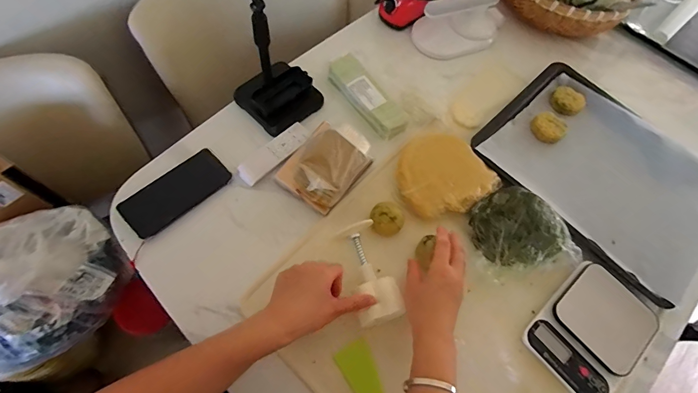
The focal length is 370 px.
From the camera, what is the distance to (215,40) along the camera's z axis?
2.353 ft

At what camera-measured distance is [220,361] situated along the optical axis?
412mm

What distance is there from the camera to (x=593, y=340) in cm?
51.4

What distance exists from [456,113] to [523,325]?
37.5cm

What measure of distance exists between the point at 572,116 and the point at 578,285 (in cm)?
34.1

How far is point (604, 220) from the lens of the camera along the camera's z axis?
62.9 cm

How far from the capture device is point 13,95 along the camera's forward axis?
535 millimetres

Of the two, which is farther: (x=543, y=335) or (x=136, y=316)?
(x=136, y=316)

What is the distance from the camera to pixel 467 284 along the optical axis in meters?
0.56

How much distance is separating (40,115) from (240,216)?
0.34 meters

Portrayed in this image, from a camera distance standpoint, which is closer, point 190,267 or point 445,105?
point 190,267

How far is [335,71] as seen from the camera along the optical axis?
671 millimetres

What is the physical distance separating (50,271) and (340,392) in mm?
430

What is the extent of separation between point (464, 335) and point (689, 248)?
392 millimetres

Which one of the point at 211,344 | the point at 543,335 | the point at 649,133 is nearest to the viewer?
the point at 211,344

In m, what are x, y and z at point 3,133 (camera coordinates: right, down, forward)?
(-0.516, -0.094, 0.545)

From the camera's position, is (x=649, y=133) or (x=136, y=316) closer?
(x=136, y=316)

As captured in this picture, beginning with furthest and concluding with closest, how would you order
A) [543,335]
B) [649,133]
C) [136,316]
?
1. [649,133]
2. [136,316]
3. [543,335]

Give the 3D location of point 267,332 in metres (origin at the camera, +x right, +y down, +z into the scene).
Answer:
(-0.094, 0.158, 0.424)

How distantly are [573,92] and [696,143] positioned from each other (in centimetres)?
25.4

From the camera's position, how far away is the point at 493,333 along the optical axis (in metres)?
0.53

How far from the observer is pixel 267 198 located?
23.02 inches

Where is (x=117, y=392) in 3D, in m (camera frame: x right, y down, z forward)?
(-0.242, 0.205, 0.381)
